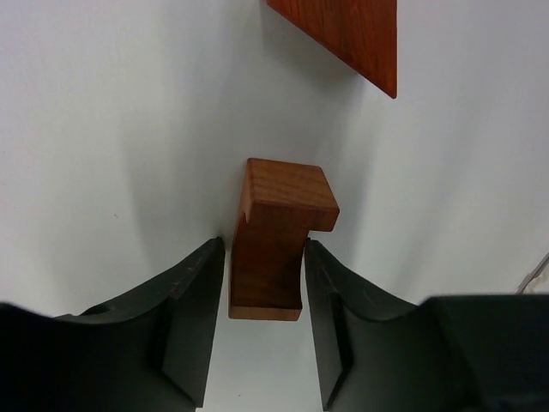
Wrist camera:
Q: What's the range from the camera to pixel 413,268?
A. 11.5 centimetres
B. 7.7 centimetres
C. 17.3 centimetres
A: C
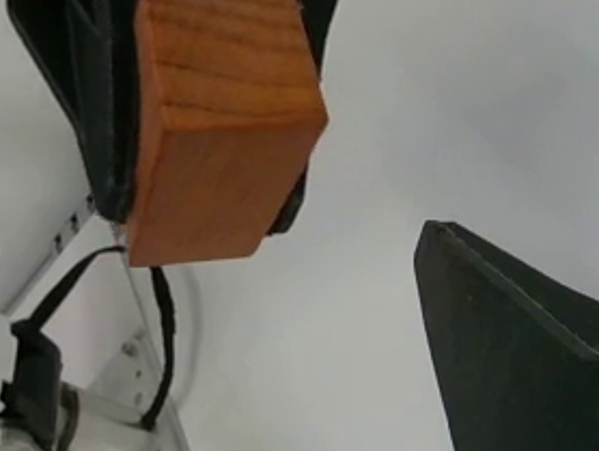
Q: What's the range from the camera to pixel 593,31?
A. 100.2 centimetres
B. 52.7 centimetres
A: B
